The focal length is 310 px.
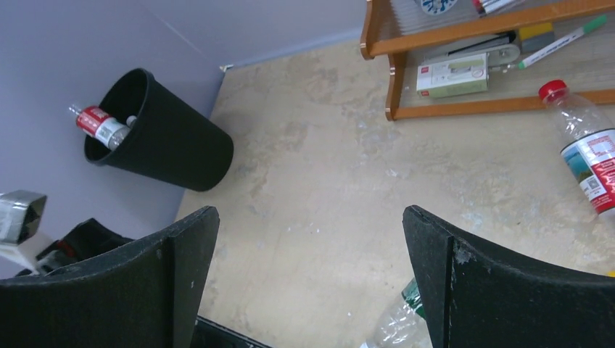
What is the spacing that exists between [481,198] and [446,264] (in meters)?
0.441

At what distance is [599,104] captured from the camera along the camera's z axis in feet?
1.394

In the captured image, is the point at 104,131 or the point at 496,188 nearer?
the point at 496,188

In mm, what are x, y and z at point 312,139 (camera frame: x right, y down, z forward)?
(-2, -88, 715)

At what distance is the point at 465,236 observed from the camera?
10.4cm

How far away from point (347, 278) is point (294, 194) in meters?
0.218

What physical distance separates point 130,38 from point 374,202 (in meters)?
0.765

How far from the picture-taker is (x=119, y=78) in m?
0.727

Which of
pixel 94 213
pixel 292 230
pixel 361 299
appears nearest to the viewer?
pixel 361 299

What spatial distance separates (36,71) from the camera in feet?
2.165

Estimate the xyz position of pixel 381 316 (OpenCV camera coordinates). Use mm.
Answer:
(109, 222, 502)

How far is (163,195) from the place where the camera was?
0.899 metres

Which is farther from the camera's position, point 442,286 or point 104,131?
point 104,131

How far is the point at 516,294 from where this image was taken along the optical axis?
6.7 centimetres

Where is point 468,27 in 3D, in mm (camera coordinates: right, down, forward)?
(210, -204, 418)

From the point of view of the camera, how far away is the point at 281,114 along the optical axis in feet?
2.629

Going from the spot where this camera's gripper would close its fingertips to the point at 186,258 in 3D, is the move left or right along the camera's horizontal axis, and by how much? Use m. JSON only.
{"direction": "left", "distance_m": 0.045}

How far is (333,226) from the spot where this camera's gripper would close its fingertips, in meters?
0.467

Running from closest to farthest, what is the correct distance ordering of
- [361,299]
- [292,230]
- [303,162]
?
[361,299], [292,230], [303,162]

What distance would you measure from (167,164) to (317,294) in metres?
0.438

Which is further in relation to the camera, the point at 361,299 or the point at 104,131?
the point at 104,131

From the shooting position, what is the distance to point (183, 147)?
70.9cm

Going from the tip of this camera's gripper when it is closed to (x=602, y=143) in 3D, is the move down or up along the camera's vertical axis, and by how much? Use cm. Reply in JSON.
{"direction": "up", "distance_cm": 5.8}

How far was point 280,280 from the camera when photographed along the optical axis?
24.85 inches

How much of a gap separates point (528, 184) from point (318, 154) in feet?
1.279

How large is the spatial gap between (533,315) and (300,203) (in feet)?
2.012

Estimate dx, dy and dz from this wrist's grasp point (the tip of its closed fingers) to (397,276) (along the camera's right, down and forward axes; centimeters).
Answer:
(14.0, 14.5, 36.2)
